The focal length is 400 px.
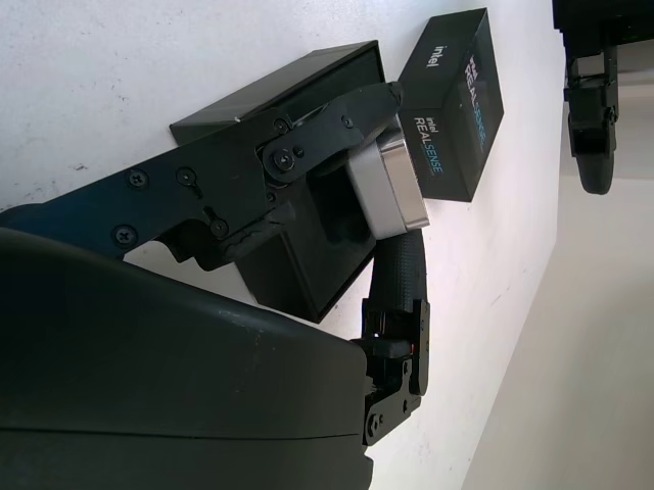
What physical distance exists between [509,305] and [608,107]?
1.207 ft

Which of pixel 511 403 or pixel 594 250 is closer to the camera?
pixel 511 403

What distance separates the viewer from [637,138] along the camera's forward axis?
129.1cm

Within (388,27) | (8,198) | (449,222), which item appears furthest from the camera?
(449,222)

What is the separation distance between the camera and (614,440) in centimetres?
71.7

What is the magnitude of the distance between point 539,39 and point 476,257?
11.35 inches

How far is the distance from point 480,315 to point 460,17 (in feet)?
1.09

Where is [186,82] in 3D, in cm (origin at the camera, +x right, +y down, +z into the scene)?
(-5.5, -6.1, 14.8)

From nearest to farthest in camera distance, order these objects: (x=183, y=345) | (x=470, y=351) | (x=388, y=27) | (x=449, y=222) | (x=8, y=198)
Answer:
(x=183, y=345)
(x=8, y=198)
(x=388, y=27)
(x=449, y=222)
(x=470, y=351)

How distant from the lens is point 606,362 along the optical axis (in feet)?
2.69

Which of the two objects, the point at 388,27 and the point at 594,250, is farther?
the point at 594,250

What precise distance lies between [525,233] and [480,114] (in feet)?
1.23

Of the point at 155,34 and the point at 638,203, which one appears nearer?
the point at 155,34

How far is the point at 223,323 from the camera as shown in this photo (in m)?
0.07

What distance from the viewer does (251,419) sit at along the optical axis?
0.226 feet

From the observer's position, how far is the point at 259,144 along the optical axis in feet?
0.29

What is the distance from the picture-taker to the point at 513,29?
41.0 cm

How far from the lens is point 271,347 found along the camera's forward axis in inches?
2.86

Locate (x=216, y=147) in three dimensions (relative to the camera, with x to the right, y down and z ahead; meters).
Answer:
(-0.024, -0.020, 0.081)

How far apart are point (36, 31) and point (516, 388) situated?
92.6cm

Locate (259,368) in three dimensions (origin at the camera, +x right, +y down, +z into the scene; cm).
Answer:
(-1.3, 2.1, 7.0)

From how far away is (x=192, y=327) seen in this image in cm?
6.2
